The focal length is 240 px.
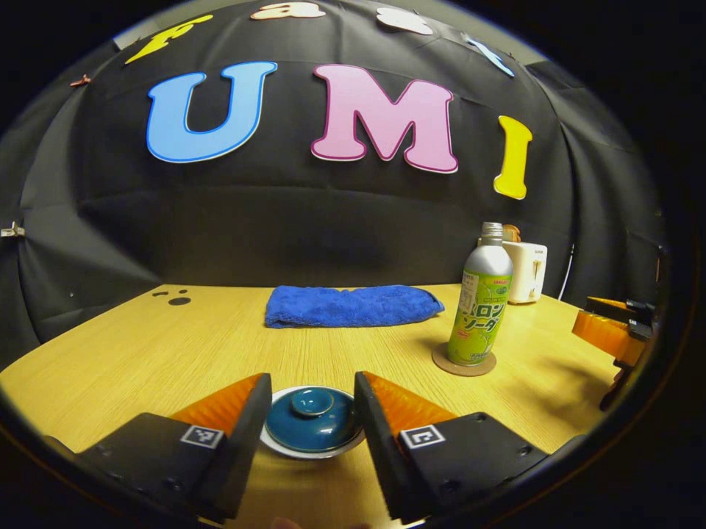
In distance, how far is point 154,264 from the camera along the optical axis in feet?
1.508

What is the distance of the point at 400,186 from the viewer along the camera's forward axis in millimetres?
501

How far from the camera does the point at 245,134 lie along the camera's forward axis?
391 millimetres

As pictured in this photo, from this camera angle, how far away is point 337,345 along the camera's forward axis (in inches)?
11.91

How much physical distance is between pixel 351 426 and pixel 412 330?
27.3cm

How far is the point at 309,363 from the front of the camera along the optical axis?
0.253m

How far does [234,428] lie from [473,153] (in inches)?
27.34

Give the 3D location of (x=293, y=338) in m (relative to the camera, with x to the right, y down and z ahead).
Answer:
(-0.083, 0.121, 0.314)

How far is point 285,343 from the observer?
0.978 feet

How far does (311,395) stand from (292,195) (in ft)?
1.471

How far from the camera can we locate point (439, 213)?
538mm

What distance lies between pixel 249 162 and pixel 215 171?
8.2 centimetres

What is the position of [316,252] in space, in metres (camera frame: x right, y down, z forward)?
(-0.082, -0.032, 0.527)

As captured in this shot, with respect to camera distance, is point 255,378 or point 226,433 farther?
point 255,378

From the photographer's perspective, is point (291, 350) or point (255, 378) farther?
point (291, 350)

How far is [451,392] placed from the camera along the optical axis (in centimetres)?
19.4

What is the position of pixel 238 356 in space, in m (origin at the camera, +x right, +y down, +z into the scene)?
(-0.138, 0.131, 0.246)

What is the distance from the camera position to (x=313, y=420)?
0.330ft

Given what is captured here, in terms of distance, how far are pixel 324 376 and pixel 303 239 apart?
0.357m

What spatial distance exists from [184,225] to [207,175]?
5.74 inches

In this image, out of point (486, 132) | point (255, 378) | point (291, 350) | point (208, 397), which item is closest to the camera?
point (208, 397)

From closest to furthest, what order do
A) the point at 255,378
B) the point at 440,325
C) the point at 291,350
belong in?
1. the point at 255,378
2. the point at 291,350
3. the point at 440,325

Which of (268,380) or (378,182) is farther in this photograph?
(378,182)
